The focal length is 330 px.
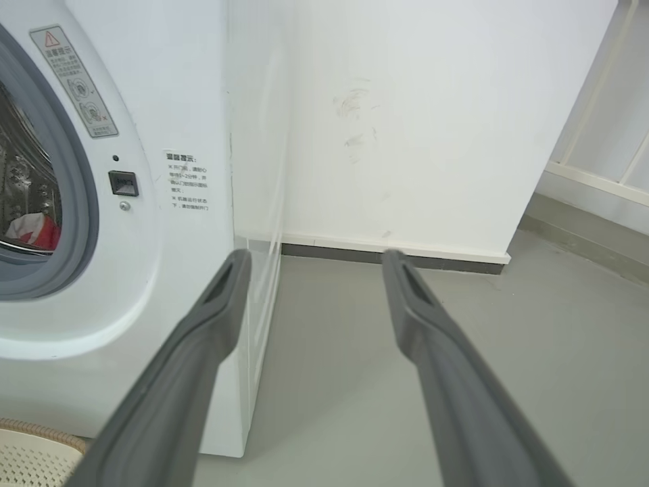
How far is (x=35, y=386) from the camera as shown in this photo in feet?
1.425

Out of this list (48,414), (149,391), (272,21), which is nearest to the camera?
(149,391)

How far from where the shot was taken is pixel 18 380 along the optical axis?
1.404 ft

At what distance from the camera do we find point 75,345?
39.6 cm

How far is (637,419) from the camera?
696 millimetres

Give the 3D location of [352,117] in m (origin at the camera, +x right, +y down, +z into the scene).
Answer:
(0.069, -0.316, 0.834)

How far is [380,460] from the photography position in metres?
0.581

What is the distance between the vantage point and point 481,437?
61 mm

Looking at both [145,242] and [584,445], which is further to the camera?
[584,445]

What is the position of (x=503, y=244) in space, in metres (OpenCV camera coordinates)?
(0.538, 0.002, 1.021)

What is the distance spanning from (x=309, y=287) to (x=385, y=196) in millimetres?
332

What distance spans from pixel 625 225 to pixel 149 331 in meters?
1.725

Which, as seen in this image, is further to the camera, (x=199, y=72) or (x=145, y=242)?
(x=145, y=242)

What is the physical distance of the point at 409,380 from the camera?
0.723 meters

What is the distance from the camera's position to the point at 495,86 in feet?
2.606

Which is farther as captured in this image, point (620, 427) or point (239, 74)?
point (620, 427)

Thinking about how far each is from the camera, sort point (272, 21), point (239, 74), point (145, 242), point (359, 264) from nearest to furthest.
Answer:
point (239, 74)
point (145, 242)
point (272, 21)
point (359, 264)

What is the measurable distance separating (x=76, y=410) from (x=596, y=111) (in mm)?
1741

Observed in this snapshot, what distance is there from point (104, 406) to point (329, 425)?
377 millimetres

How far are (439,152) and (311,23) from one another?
0.439 metres

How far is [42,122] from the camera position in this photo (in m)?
0.254

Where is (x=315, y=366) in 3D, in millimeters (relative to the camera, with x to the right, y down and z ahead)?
(-20, 266, 725)

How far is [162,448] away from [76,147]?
0.306m
